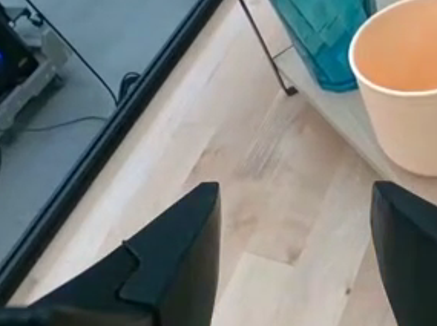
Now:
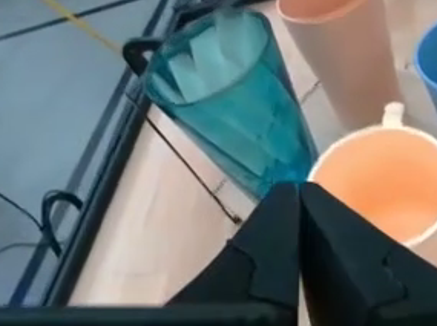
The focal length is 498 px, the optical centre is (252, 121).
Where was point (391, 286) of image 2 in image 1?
on the gripper
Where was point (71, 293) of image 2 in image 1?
[129, 128]
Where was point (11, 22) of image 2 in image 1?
out of view
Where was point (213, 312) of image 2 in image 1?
on the gripper
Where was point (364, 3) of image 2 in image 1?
out of view
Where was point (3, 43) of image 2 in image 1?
out of view
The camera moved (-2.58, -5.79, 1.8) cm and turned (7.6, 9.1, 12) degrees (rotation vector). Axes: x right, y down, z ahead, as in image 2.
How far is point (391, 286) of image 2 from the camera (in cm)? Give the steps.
In image 1: it moves with the camera, so can't triangulate
Depth by eye: about 6.2 cm
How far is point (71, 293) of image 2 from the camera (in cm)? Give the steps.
In image 1: (129, 128)
Lens distortion: small
Corrected for the turn = (129, 128) rotated by (-7.6, -9.1, -12) degrees = (51, 232)
Parallax in y = 232 - 293 = -61 px
Pixels from centre = 232 - 121 = 111 px
Depth = (focal length * move down - pixels from centre * move ahead) / parallax = (498 * (-5.79) - 111 * 1.8) / (-61) = (-2883.42 - 199.8) / (-61) = -3083.22 / (-61) = 50.5 cm
